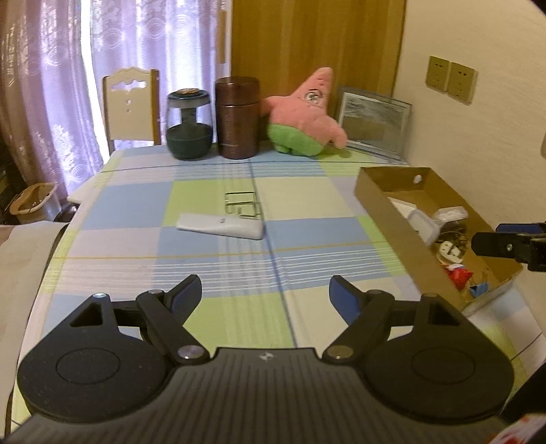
- farther one between the surface at (x=216, y=249) and the worktop seen at (x=212, y=307): surface at (x=216, y=249)
- extra depth of the pink star plush seen at (x=304, y=114) over the small red toy seen at (x=461, y=276) (cm): 26.8
- Euclidean the small red toy seen at (x=461, y=276)–the chair seen at (x=131, y=106) (cm): 139.5
